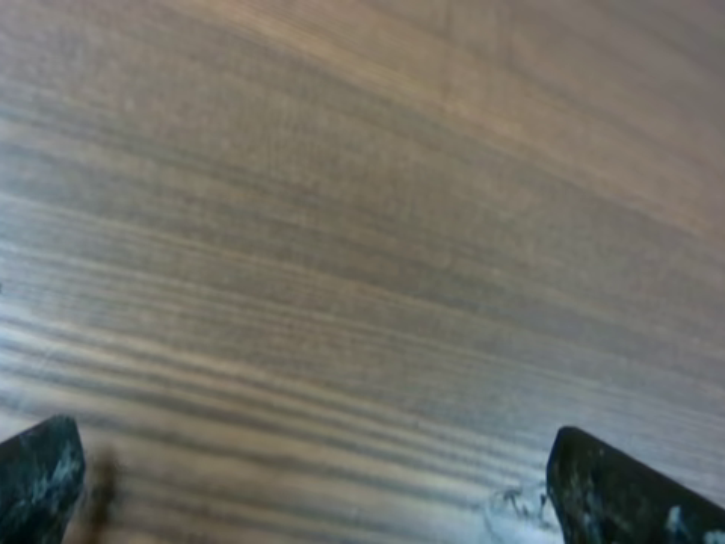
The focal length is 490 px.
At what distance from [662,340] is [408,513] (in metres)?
0.141

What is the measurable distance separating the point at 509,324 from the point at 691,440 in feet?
0.292

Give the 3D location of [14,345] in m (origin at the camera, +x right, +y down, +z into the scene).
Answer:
(-0.081, 0.017, 0.107)

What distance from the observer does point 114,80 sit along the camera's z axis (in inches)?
5.64

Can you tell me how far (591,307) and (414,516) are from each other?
11.3cm

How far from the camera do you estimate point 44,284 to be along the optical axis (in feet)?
0.375

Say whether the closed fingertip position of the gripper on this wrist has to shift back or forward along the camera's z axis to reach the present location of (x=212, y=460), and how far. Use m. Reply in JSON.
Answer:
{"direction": "forward", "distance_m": 0.023}

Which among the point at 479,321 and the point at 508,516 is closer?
the point at 508,516

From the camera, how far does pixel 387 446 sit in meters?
0.140

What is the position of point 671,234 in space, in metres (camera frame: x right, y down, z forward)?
(0.148, -0.018, 0.247)

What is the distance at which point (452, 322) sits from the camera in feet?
0.546

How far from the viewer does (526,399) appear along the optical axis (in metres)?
0.168

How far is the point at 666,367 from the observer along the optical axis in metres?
0.207

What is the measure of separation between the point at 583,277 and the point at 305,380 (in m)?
0.129

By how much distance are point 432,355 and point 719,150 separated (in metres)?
0.260

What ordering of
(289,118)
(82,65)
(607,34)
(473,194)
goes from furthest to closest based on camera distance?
(607,34) → (473,194) → (289,118) → (82,65)

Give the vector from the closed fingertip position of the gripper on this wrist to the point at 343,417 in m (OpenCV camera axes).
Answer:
(0.003, 0.007, 0.042)

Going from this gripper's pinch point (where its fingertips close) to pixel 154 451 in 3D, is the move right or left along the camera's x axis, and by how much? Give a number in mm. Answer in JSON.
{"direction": "left", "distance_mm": 40}

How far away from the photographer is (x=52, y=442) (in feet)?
0.265

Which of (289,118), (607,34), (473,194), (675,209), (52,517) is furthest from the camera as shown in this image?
(607,34)

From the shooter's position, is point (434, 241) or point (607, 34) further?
point (607, 34)

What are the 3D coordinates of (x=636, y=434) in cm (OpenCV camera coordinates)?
(9.9, 5.9, 18.5)

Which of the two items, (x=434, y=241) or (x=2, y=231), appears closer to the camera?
(x=2, y=231)

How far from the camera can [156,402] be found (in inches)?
4.57

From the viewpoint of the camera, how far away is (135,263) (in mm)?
126

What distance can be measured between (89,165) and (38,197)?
16 mm

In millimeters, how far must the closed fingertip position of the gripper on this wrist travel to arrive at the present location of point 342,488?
42
